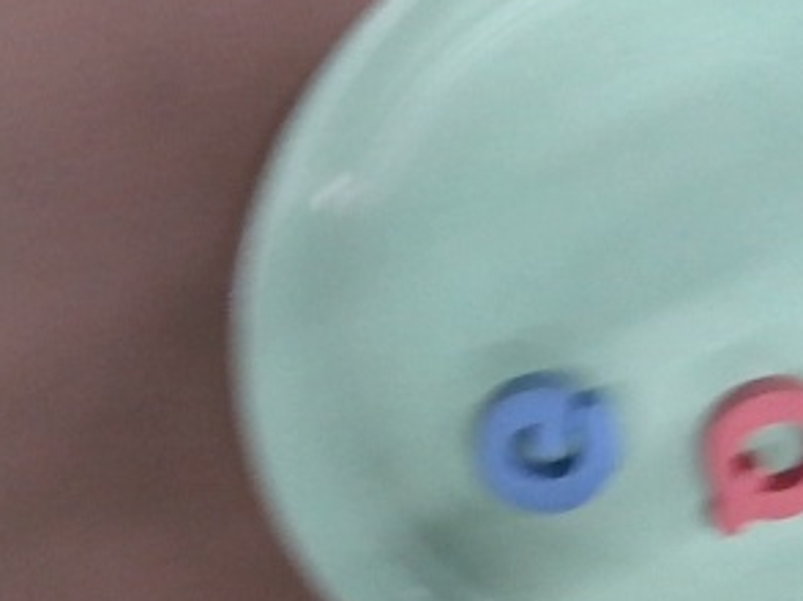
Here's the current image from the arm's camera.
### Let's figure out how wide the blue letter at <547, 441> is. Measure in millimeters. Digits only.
31

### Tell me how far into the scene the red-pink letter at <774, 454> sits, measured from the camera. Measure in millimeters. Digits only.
240

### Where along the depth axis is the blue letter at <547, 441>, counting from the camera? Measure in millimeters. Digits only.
233

